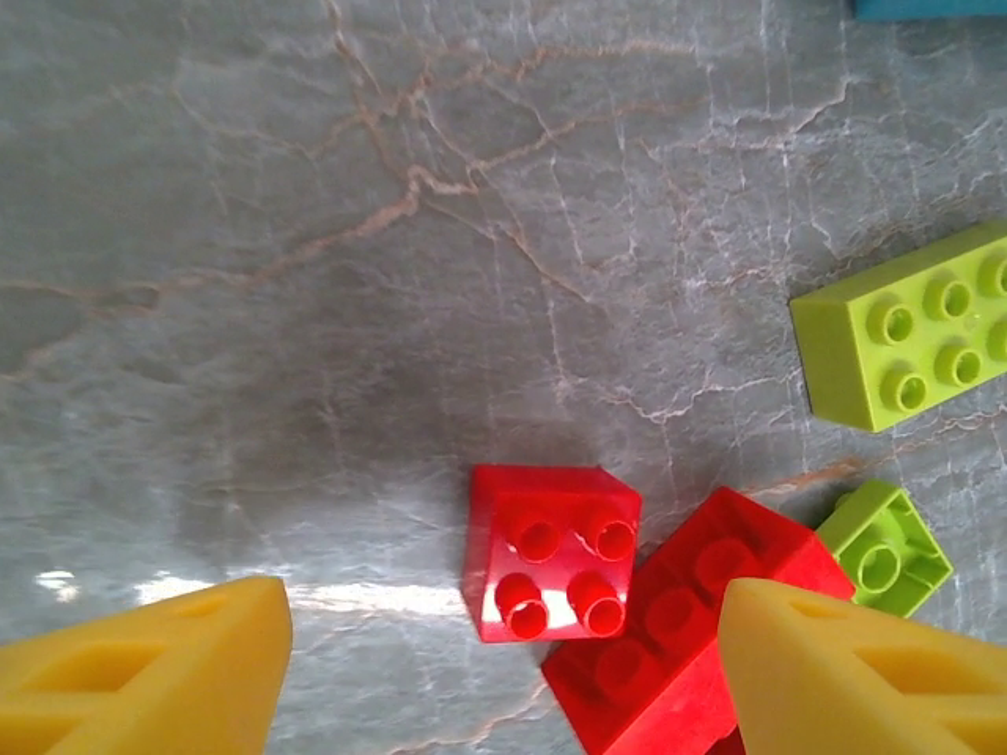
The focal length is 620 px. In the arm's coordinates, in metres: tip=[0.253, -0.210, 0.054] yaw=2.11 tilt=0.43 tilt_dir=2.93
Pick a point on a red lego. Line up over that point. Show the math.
Red lego: at (551, 549)
Where the gripper would land: (444, 511)
Error right in the image ≈ 0.016 m
Error up in the image ≈ -0.003 m
Image right, in the arm's axes = (cos(yaw), sin(yaw)) = (cos(2.11), sin(2.11)) = (-0.513, 0.858)
Image up, in the arm's axes = (-sin(yaw), cos(yaw)) = (-0.858, -0.513)
Move = error right · image right + error up · image up = 0.016 · (-0.513, 0.858) + (-0.003) · (-0.858, -0.513) = (-0.006, 0.015) m
New position = tip + move = (0.253, -0.210) + (-0.006, 0.015) = (0.247, -0.195) m
Distance to move = √((-0.006)² + 0.015²) = 0.016 m
Already lined up (within 0.02 m)? 0.016 < 0.02, so yes
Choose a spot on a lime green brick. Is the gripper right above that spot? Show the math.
Lime green brick: at (900, 337)
Where the gripper would land: (444, 511)
Error right in the image ≈ 0.098 m
Error up in the image ≈ 0.036 m
Image right, in the arm's axes = (cos(yaw), sin(yaw)) = (cos(2.11), sin(2.11)) = (-0.513, 0.858)
Image up, in the arm's axes = (-sin(yaw), cos(yaw)) = (-0.858, -0.513)
Move = error right · image right + error up · image up = 0.098 · (-0.513, 0.858) + 0.036 · (-0.858, -0.513) = (-0.081, 0.066) m
New position = tip + move = (0.253, -0.210) + (-0.081, 0.066) = (0.172, -0.144) m
Distance to move = √((-0.081)² + 0.066²) = 0.104 m
Lined up (within 0.02 m)? 0.104 ≥ 0.02, so no
